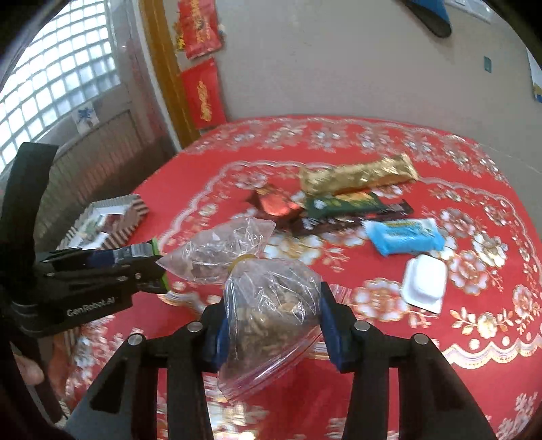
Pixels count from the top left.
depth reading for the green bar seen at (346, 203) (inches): 8.7
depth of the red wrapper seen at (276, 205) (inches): 9.0
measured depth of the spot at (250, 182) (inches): 12.5
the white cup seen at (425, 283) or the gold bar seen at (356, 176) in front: white cup
